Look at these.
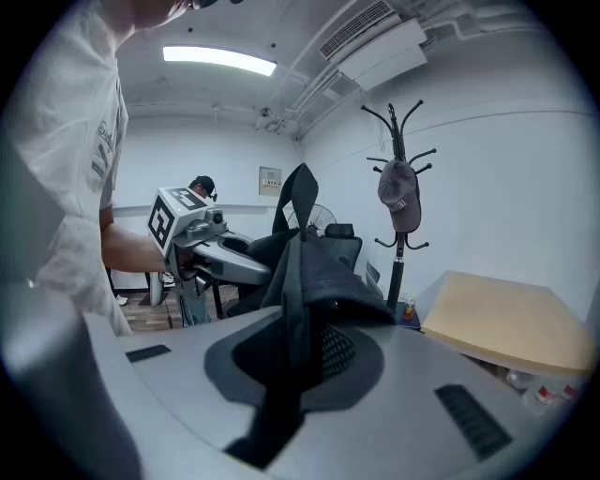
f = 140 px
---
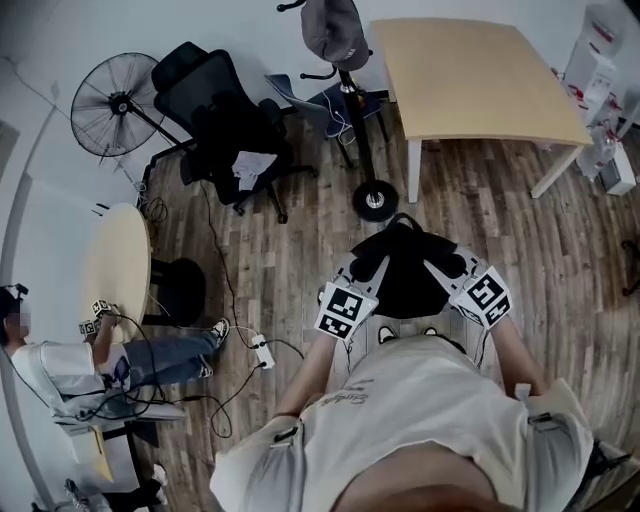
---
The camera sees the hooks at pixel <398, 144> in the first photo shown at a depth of 19 inches.
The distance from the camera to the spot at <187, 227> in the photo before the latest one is 6 inches.
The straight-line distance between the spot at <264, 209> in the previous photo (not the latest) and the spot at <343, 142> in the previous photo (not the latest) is 69 inches.
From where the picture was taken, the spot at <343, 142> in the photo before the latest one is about 73 inches away.
